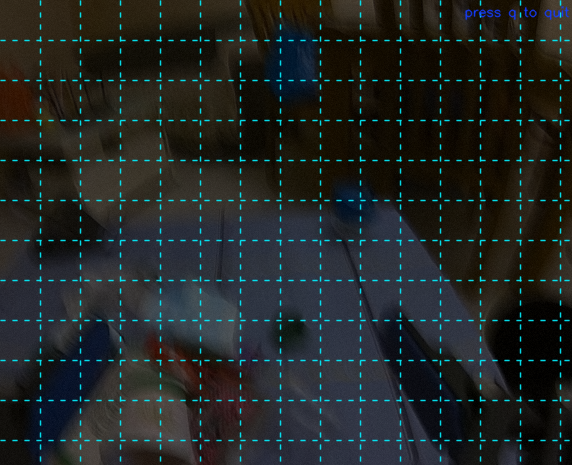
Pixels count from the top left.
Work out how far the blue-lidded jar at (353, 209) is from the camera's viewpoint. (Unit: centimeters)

44.1 cm

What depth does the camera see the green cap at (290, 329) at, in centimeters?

32.5 cm

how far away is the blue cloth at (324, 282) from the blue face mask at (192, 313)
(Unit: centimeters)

16.1 cm

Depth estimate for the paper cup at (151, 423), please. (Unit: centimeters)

16.5 cm

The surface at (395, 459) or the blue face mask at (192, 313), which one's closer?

the surface at (395, 459)

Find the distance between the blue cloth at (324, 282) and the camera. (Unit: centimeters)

39.3 cm

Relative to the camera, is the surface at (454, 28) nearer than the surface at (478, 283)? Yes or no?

yes

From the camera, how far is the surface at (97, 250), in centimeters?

45.0 cm

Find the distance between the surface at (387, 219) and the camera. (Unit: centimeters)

50.1 cm

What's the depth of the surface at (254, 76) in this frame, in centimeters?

154.8 cm

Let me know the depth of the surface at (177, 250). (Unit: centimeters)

44.9 cm

